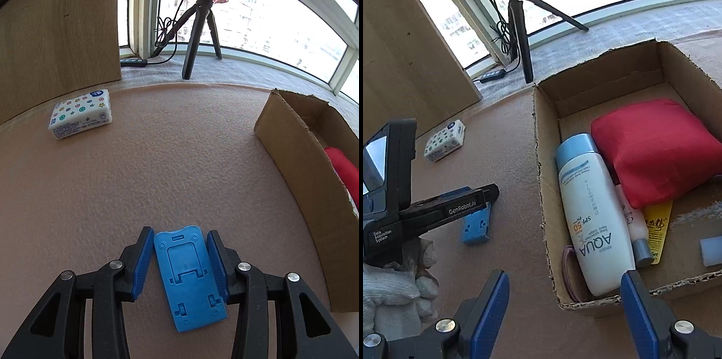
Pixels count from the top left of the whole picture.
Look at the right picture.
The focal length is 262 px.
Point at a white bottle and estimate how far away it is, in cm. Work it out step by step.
Position in the image: (596, 219)
Opposite edges: (567, 221), (623, 207)
Apparent size = √((623 − 567)² + (221 − 207)²) = 58 px
Actual size ≈ 4.5 cm
Depth = focal length × actual size ÷ apparent size = 262 × 4.5 ÷ 58 = 20.3 cm
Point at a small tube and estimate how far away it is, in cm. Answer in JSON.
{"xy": [632, 227], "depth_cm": 18.8}
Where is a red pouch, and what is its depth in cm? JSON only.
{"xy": [660, 152], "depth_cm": 18.0}
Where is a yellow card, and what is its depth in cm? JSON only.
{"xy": [658, 227], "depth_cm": 20.0}
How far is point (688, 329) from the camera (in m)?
0.068
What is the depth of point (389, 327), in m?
0.172
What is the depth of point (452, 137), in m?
0.381
